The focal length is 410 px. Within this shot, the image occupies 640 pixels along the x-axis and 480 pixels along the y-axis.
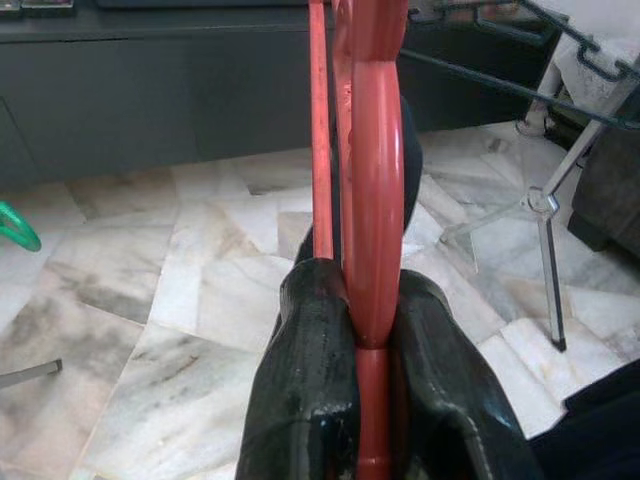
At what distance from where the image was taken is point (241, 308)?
1011 mm

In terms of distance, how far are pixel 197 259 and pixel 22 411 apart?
497mm

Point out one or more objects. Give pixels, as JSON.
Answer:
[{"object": "red hanger", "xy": [372, 180]}]

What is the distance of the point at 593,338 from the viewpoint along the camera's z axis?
1029 millimetres

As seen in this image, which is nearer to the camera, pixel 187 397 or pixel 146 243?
pixel 187 397

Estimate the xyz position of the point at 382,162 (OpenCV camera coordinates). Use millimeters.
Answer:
(10, -13, 65)

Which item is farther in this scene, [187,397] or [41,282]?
[41,282]

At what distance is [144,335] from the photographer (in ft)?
3.08

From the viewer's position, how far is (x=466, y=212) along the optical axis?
4.504ft

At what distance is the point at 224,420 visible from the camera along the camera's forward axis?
0.81 m

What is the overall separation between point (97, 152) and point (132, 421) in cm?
62.3

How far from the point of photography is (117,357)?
89.6 cm

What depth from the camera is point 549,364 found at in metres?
0.96

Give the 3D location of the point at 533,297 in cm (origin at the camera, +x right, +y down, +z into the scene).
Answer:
(58.7, 14.9, 111.5)

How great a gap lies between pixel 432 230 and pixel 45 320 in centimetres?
108.2

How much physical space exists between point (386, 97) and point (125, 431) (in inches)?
35.78

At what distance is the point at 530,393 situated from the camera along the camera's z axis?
90.6 centimetres

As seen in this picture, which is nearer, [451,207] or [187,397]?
[187,397]
